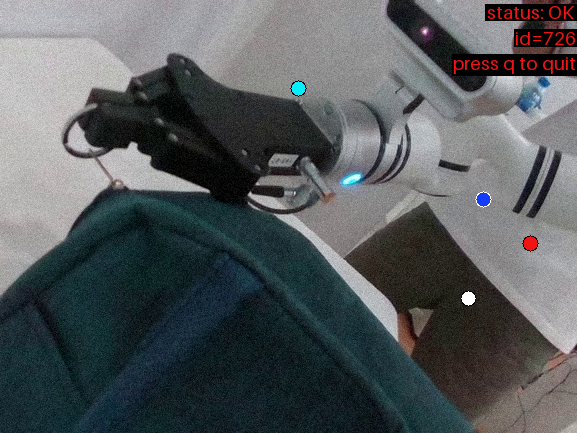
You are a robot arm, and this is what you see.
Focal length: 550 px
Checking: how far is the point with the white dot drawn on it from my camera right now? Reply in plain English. About 95.5 cm from the camera.
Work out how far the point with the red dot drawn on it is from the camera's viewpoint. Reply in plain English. 86.9 cm from the camera.
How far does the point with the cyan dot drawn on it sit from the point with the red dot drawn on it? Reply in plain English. Around 95.0 cm.
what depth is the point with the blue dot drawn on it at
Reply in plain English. Approximately 92.1 cm.
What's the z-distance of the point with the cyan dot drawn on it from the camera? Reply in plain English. Roughly 164.5 cm from the viewpoint.
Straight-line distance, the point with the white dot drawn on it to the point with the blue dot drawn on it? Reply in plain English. 17.3 cm or so.
